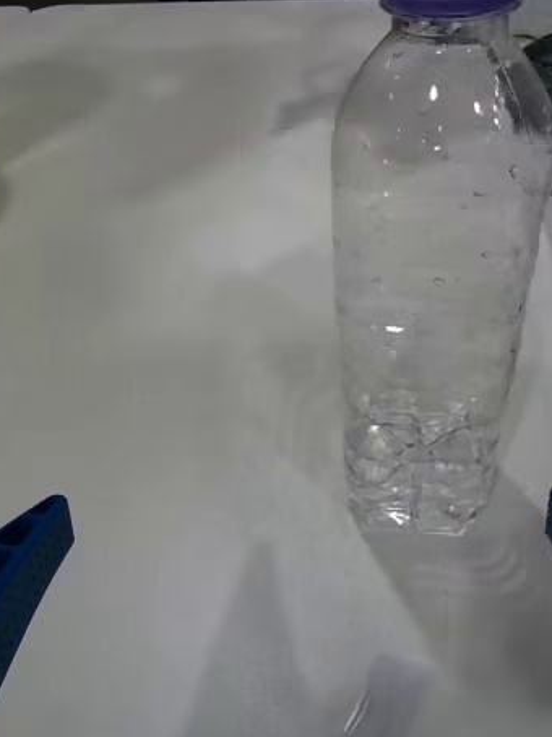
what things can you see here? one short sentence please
there's a clear bottle with a purple cap on a white surface, a small shiny clear piece at the bottom, and blue gripper fingers at the edges.
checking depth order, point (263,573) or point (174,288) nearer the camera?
Out of point (263,573) and point (174,288), closest to the camera is point (263,573).
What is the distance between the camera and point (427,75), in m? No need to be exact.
The distance between the lens and point (427,75) is 0.15 m.
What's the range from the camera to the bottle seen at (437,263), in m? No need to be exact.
Looking through the camera, the bottle seen at (437,263) is about 0.17 m away.
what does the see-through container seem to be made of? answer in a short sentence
it looks like it's made of clear plastic.
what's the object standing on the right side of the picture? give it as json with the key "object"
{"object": "clear bottle with a purple cap"}
